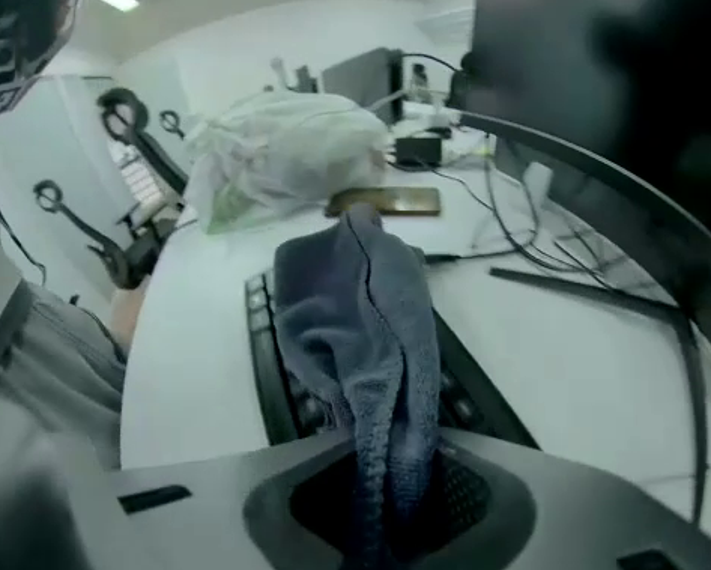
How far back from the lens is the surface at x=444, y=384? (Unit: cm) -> Around 11.5 centimetres.
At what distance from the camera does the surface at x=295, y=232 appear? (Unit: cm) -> Estimated at 30.0 centimetres.
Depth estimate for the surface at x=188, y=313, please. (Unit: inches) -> 9.3 inches.
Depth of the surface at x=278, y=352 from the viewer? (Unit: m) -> The depth is 0.159 metres.
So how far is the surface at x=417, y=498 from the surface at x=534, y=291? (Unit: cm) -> Close to 19.3 centimetres.
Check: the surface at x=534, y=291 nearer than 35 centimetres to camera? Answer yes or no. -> Yes
